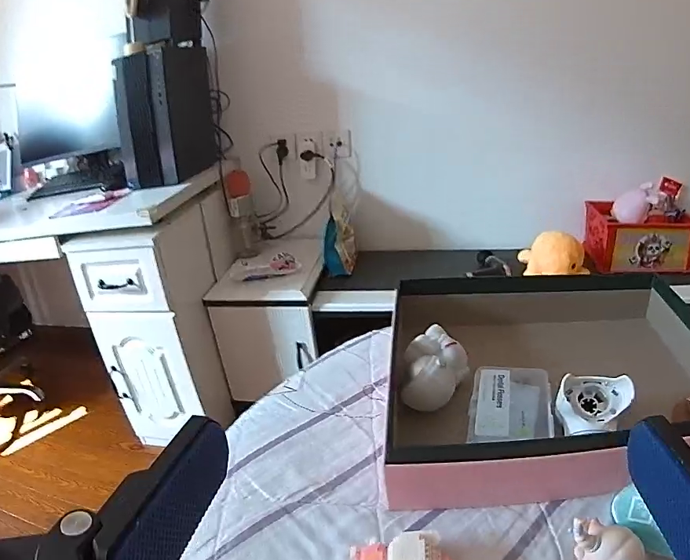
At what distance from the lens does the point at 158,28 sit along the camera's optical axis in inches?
43.40

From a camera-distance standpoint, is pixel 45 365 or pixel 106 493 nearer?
pixel 106 493

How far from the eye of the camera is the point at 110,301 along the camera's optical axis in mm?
1139

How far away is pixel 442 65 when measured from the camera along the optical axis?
1.294 meters

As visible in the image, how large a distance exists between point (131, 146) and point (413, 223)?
0.878m

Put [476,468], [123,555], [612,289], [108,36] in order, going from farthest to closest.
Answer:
1. [108,36]
2. [612,289]
3. [476,468]
4. [123,555]

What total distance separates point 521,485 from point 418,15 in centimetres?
133.0

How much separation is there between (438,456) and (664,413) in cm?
21.3

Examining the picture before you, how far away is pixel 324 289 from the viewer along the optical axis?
1323 mm

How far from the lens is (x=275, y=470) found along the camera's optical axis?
0.335m

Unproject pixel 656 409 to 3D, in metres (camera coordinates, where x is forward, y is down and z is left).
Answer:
(0.332, 0.110, -0.256)

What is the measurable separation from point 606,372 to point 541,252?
2.863 ft

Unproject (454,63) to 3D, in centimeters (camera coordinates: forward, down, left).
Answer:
(128.6, -63.5, -30.4)

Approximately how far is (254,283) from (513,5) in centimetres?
109.0

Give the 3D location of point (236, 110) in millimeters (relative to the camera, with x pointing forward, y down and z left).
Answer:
(1445, -530, 356)

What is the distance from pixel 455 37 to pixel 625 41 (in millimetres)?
530

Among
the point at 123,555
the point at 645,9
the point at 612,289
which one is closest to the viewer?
the point at 123,555

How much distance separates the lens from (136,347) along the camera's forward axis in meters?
1.192

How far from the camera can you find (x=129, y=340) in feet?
3.894

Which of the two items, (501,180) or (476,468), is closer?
(476,468)

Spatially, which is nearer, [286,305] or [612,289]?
[612,289]

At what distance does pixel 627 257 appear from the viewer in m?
1.211

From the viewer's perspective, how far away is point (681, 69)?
1.139 metres
